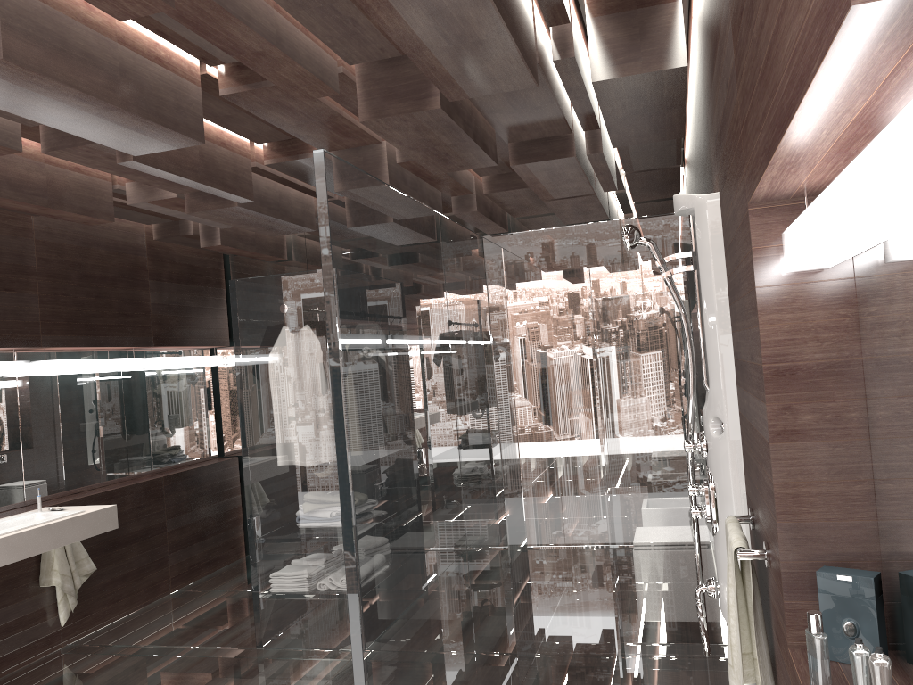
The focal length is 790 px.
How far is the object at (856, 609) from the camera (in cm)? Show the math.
Edge pixels: (838, 567), (848, 663)
Actual size ≈ 18.8 cm
Apparent size = √((848 − 838)² + (663 − 567)²) = 97 px
Distance from the camera = focal length × actual size / apparent size = 790 × 18.8 / 97 = 153.1 cm
